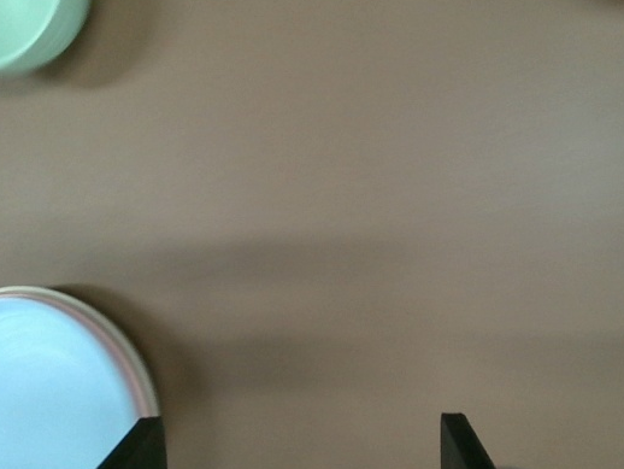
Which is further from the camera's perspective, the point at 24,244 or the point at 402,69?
the point at 24,244

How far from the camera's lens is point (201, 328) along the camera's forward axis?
1.142 feet

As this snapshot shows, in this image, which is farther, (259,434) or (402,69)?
(259,434)

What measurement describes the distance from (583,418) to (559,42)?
0.799 ft

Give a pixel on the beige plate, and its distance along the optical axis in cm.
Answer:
(19, 289), 36.5 cm

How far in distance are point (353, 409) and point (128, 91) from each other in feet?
0.930

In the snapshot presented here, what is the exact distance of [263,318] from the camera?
338 millimetres

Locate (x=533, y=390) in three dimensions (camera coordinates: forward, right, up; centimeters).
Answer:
(30.1, 14.9, -10.5)

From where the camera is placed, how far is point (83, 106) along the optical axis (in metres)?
0.358

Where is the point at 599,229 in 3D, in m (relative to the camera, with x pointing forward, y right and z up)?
(0.288, 0.184, 0.003)

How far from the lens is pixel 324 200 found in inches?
12.79

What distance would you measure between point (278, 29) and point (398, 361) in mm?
243

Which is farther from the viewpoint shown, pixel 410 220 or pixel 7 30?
pixel 7 30

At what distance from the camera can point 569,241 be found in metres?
0.292

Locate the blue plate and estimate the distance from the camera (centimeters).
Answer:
(29, 409), 35.6 centimeters

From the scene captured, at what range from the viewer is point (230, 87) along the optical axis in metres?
0.334

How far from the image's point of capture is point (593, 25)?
28.3cm

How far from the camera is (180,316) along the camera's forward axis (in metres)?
0.351

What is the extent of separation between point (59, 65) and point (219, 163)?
0.478 feet
